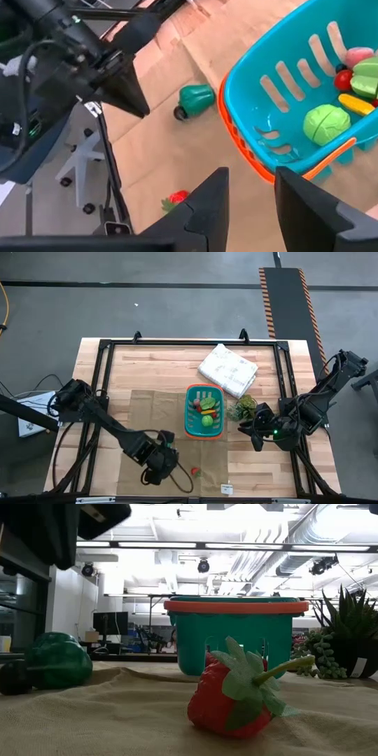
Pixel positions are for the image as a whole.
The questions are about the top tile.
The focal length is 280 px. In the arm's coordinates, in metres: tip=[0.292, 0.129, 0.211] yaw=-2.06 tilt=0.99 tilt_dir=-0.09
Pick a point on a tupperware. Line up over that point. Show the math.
Tupperware: at (350, 88)
Going straight down, the gripper lands at: (351, 244)
Error right in the picture ≈ 0.036 m
Error up in the picture ≈ 0.175 m
Picture right, in the arm's axes = (cos(yaw), sin(yaw)) = (cos(-2.06), sin(-2.06)) = (-0.470, -0.883)
Picture up, in the arm's axes = (-sin(yaw), cos(yaw)) = (0.883, -0.470)
Move = error right × picture right + error up × picture up = 0.036 × (-0.470, -0.883) + 0.175 × (0.883, -0.470) = (0.138, -0.114) m
Goal = tip + move = (0.292, 0.129) + (0.138, -0.114) = (0.430, 0.015) m
Distance to move = √(0.138² + (-0.114)²) = 0.179 m
Lined up already (within 0.02 m)? 0.179 ≥ 0.02, so no
